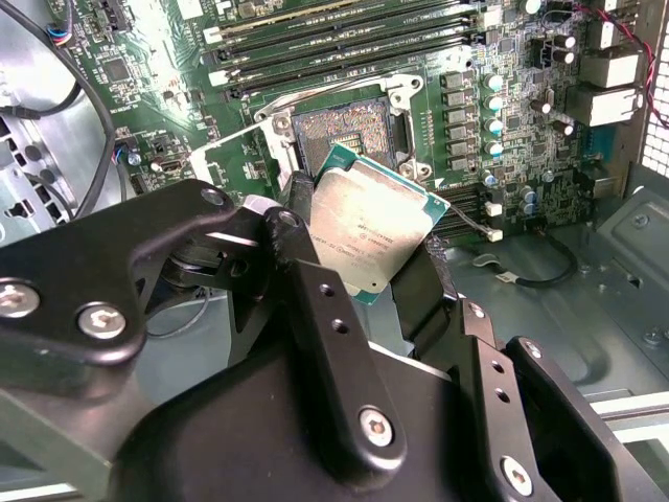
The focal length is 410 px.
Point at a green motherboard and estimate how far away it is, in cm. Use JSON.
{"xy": [186, 72], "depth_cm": 23.9}
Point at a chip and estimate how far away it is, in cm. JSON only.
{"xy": [117, 72], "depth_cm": 23.7}
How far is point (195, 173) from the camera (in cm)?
27.0
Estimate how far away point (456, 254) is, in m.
0.302
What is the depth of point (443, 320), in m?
0.121
